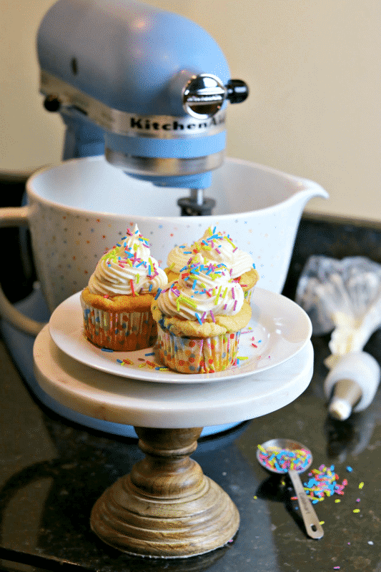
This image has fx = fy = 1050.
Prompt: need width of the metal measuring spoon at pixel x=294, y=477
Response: 34 mm

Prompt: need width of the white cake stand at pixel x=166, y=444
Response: 173 mm

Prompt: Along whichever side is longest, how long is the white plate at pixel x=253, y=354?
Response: 179 mm

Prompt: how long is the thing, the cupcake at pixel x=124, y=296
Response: 91 mm

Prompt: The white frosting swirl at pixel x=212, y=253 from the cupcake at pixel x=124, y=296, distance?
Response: 73 mm

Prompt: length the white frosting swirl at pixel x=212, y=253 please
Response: 60 mm

